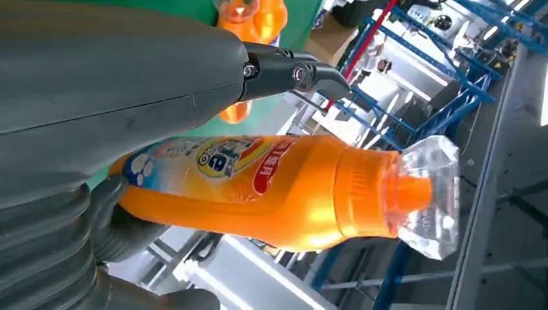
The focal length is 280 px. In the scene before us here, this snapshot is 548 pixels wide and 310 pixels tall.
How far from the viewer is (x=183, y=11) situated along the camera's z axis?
0.364 meters

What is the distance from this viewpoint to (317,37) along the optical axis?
38.33 inches
